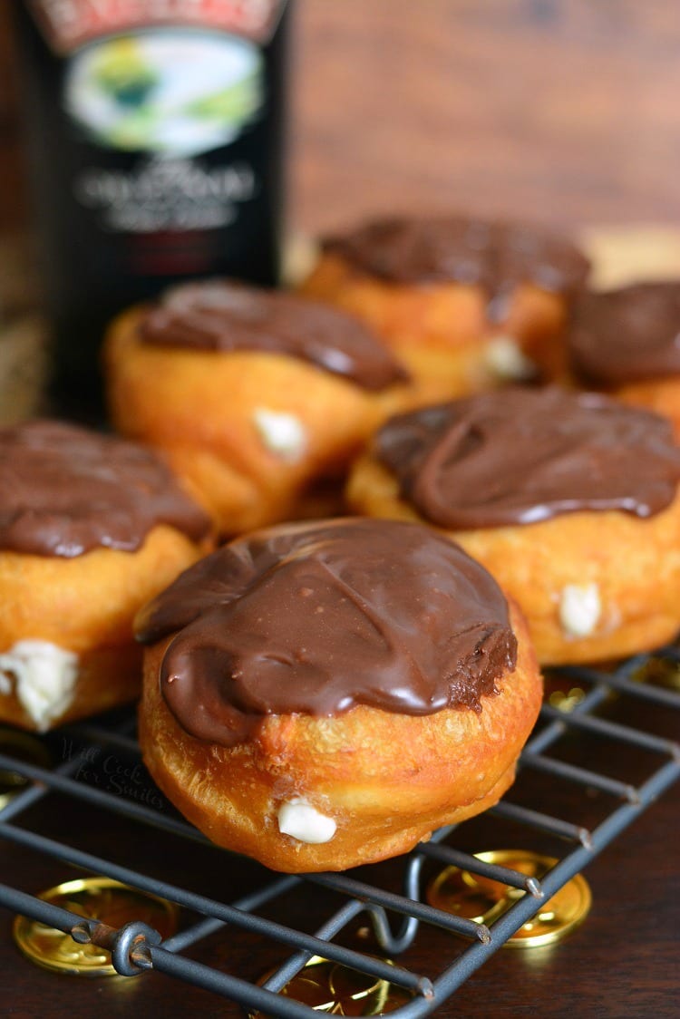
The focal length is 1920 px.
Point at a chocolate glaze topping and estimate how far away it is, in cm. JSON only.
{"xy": [329, 627], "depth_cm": 36.8}
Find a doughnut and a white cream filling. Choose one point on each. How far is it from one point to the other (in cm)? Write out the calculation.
Doughnut: at (335, 692), depth ≈ 35.6 cm
White cream filling: at (305, 822), depth ≈ 35.8 cm
Offset in the image plane ≈ 2.5 cm
Depth offset = 35.8 − 35.6 = 0.2 cm
Straight-line distance = √(offset in the image plane² + depth offset²) = √(2.5² + 0.2²) = 2.5 cm
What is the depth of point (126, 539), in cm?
42.0
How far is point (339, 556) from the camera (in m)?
0.39
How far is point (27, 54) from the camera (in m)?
0.55
